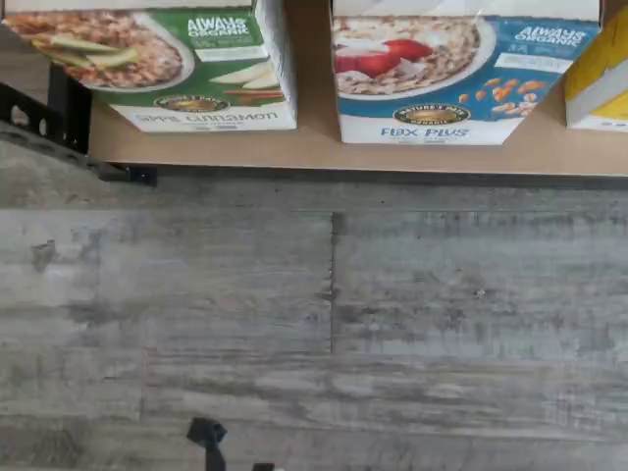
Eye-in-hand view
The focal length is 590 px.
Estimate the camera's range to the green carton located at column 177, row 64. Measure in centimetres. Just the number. 33
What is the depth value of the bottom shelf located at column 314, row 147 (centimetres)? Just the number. 48
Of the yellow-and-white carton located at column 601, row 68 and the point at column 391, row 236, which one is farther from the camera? point at column 391, row 236
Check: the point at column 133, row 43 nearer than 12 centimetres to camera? no
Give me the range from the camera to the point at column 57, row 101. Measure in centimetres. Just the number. 45
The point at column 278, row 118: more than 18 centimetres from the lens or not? yes
